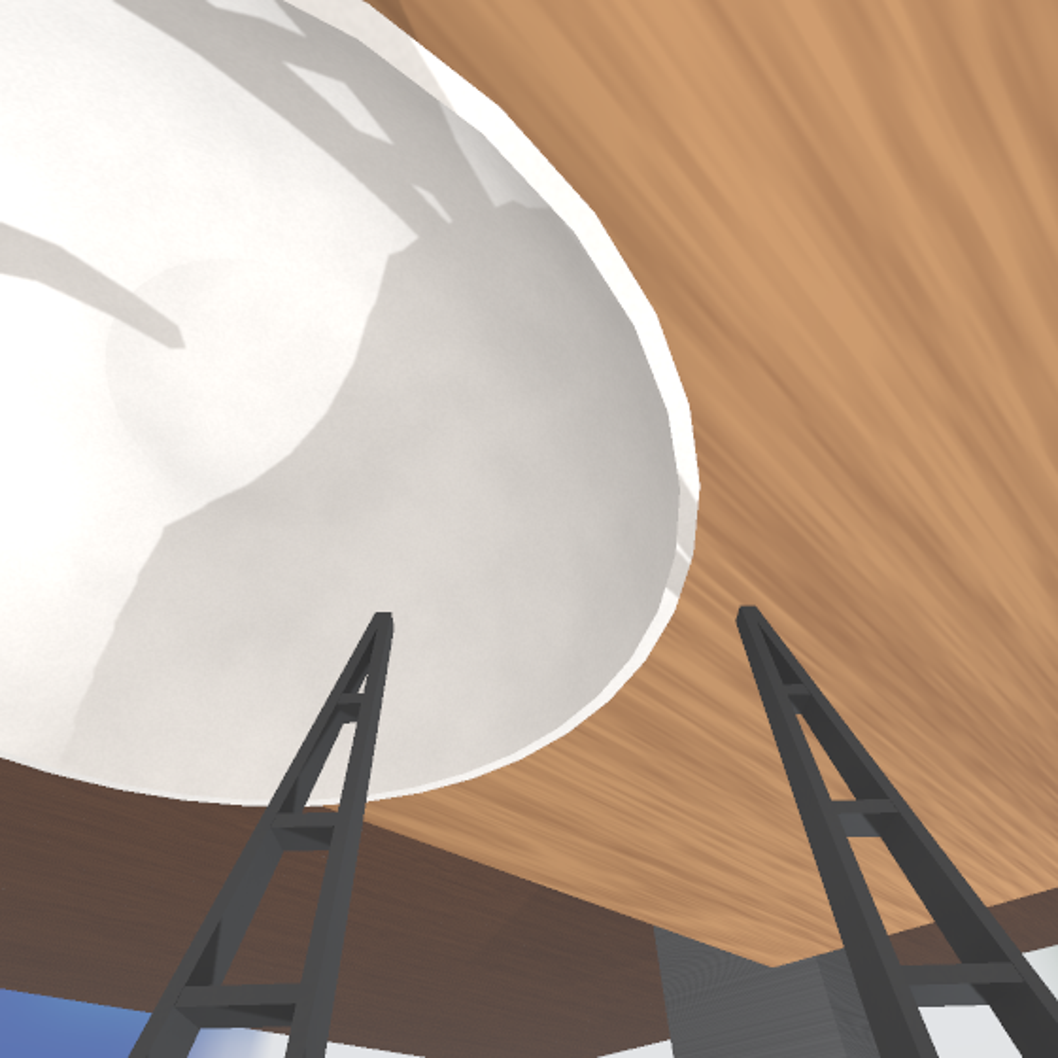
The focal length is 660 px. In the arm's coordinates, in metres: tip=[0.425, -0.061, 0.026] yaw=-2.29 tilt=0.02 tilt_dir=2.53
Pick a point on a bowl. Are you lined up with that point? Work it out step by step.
Bowl: pixel (308, 407)
Going straight down, the gripper lands at: (559, 547)
Error right in the picture ≈ -0.055 m
Error up in the picture ≈ 0.025 m
Picture right, in the arm's axes = (cos(yaw), sin(yaw)) = (cos(-2.29), sin(-2.29)) = (-0.659, -0.752)
Picture up, in the arm's axes = (-sin(yaw), cos(yaw)) = (0.752, -0.659)
Move = error right × picture right + error up × picture up = -0.055 × (-0.659, -0.752) + 0.025 × (0.752, -0.659) = (0.055, 0.025) m
Target = tip + move = (0.425, -0.061) + (0.055, 0.025) = (0.480, -0.036) m
Length of the move = √(0.055² + 0.025²) = 0.060 m
Lined up (within 0.02 m)? 0.060 ≥ 0.02, so no
